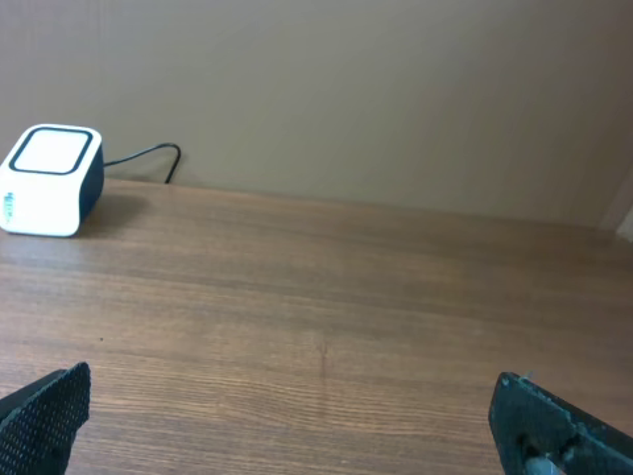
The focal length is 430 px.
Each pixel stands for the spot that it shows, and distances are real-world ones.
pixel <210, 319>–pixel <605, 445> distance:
33.5 centimetres
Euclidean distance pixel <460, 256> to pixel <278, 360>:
30.1 centimetres
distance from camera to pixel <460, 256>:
54.4 centimetres
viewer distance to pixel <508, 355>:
39.3 centimetres
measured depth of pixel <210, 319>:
36.9 centimetres
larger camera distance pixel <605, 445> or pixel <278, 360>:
pixel <278, 360>
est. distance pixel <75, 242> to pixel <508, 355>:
44.3 centimetres
